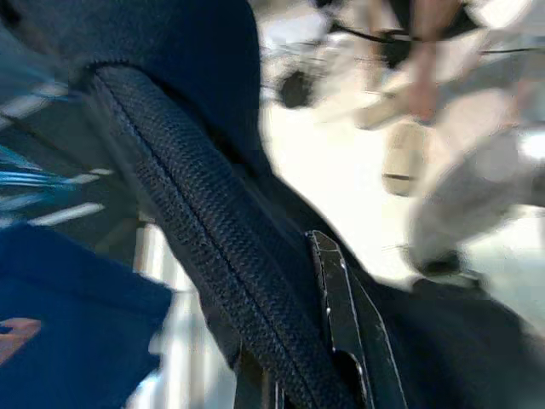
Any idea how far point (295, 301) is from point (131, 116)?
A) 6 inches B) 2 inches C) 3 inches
B)
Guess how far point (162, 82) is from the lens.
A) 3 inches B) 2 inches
A)
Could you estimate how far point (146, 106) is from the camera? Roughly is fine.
3 inches
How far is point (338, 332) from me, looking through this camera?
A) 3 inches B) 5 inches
A)
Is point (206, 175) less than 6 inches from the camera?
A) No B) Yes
B)
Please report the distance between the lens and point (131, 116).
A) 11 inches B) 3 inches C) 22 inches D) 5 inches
B)
